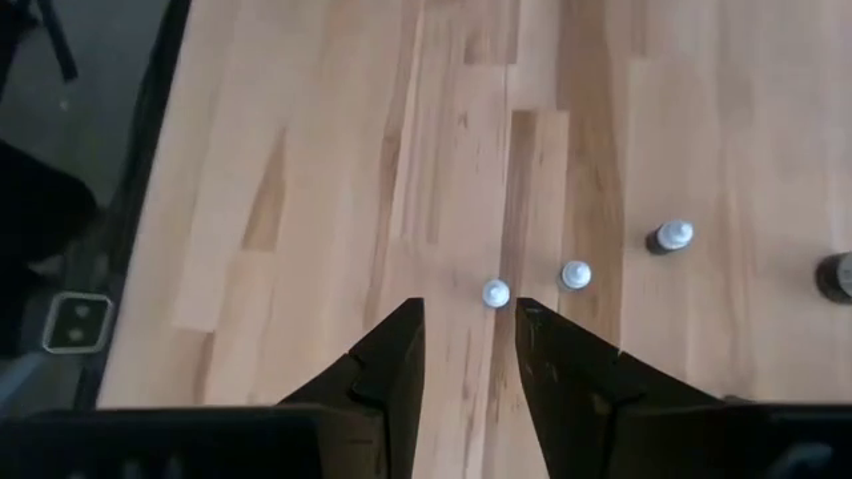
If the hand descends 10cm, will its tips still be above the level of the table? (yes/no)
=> Yes.
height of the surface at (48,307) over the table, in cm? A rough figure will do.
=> Approx. 5cm.
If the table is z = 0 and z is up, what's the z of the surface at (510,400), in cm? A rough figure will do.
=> Approx. 0cm.
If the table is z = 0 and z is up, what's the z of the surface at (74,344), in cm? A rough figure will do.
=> Approx. 3cm.
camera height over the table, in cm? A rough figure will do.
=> Approx. 33cm.
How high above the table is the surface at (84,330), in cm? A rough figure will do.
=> Approx. 3cm.
